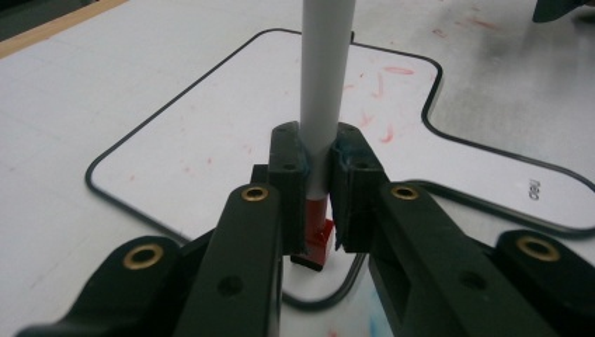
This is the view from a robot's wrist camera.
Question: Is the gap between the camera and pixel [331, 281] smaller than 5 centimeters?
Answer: no

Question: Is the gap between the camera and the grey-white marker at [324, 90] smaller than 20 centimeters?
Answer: yes

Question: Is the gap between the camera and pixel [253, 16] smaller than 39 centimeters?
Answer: yes

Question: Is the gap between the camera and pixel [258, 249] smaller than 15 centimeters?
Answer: yes

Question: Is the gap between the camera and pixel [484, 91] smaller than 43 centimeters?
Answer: yes

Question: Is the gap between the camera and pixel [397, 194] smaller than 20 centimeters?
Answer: yes

